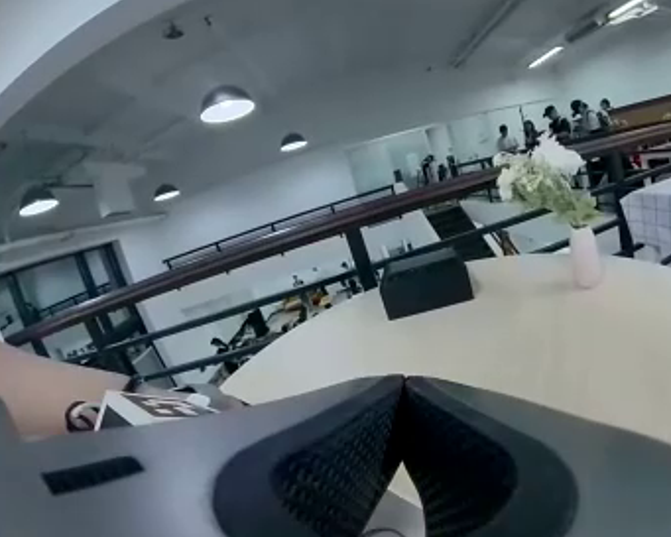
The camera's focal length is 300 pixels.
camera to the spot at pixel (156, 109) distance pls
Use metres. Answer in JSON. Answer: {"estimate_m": 3.91}
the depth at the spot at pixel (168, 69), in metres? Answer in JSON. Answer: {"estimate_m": 3.14}
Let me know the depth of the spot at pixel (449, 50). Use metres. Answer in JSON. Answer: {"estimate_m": 4.02}
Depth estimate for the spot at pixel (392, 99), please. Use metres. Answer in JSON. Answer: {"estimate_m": 4.47}
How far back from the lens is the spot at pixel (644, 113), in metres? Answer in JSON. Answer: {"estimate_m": 2.68}
